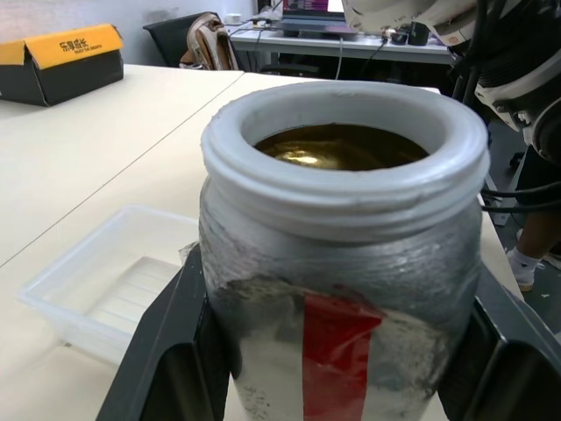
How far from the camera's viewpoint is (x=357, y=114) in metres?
0.07

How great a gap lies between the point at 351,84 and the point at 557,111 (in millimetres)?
234

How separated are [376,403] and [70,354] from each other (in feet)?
0.76

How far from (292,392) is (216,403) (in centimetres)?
1.6

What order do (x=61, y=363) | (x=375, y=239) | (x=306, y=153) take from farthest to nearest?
(x=61, y=363), (x=306, y=153), (x=375, y=239)

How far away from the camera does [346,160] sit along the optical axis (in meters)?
0.07

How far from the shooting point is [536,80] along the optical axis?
21.6cm

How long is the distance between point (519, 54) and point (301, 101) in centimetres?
21.9

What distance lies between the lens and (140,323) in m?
0.06

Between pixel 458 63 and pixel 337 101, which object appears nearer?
pixel 337 101

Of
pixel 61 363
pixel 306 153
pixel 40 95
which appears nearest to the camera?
pixel 306 153

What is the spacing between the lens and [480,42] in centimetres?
21.1

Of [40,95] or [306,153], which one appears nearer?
[306,153]

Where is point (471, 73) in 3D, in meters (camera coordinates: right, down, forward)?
(0.125, -0.092, 0.222)

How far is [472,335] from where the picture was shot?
62 millimetres

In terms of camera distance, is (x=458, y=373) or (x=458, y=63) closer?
(x=458, y=373)

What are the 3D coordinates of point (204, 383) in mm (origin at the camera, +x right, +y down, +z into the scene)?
(-14, 31, 62)

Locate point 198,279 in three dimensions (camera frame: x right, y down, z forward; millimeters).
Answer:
(-17, 14, 70)

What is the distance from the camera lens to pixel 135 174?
1.386 ft

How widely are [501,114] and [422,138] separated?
0.24 m

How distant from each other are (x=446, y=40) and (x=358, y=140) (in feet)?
0.70

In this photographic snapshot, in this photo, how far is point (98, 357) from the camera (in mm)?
221

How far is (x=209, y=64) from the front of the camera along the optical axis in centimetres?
112.2
